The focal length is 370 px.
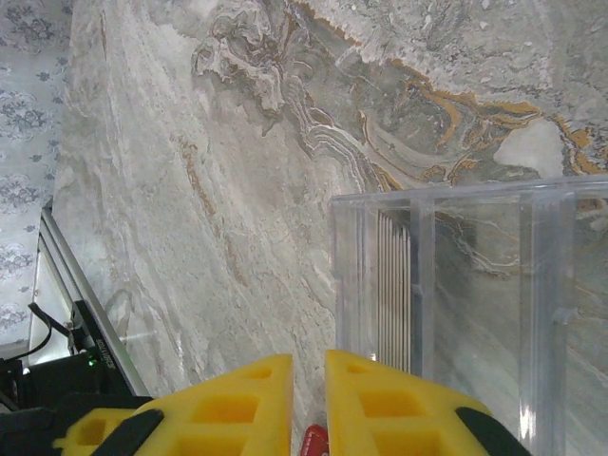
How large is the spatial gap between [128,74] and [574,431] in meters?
0.38

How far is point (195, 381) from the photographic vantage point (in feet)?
0.88

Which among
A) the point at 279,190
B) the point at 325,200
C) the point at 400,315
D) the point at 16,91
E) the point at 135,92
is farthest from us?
the point at 16,91

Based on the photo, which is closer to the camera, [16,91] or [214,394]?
[214,394]

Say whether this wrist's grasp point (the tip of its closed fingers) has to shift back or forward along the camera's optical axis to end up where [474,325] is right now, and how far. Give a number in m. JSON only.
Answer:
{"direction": "forward", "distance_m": 0.040}

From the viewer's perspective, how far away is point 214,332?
0.25m

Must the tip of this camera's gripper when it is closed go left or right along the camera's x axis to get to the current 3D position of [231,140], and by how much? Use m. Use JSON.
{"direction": "left", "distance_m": 0.047}

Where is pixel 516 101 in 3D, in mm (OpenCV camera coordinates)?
(70, -42, 122)

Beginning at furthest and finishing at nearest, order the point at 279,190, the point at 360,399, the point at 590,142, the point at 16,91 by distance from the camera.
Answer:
the point at 16,91
the point at 279,190
the point at 590,142
the point at 360,399

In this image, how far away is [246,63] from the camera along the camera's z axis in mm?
217

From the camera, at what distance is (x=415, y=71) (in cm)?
14.6

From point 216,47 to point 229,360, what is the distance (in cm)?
20.2

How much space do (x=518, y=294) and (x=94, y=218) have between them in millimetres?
415

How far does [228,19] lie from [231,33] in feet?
0.03

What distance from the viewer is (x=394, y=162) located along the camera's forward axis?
0.15m

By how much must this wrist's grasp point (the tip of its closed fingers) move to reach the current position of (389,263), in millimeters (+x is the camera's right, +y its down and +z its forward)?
(34, -21, 61)

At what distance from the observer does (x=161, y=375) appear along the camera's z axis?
0.31m

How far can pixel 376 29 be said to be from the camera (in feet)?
0.52

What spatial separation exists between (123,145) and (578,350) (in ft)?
1.19

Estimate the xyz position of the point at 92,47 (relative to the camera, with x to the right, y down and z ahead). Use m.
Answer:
(-0.228, -0.194, 0.394)

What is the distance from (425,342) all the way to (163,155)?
0.24 meters

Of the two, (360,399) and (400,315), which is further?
(400,315)

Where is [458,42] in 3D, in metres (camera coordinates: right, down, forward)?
(0.056, -0.068, 0.134)

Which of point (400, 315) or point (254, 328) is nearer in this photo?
point (400, 315)

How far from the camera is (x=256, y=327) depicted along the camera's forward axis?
0.22 m

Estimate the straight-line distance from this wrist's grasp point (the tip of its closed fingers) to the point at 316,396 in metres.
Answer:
0.11

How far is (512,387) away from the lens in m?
0.12
